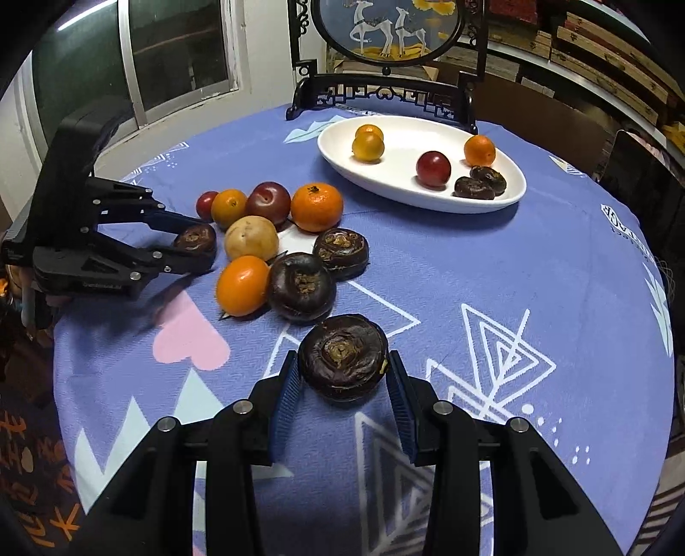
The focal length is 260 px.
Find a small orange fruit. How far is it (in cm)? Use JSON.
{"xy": [317, 203], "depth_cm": 19.5}
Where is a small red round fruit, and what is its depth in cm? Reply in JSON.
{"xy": [433, 168], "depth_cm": 23.0}
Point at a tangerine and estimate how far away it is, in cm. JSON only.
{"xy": [479, 149], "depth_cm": 26.9}
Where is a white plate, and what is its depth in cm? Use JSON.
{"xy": [429, 134], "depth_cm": 34.0}
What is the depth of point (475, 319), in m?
0.164
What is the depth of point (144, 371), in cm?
13.6
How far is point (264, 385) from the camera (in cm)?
8.8
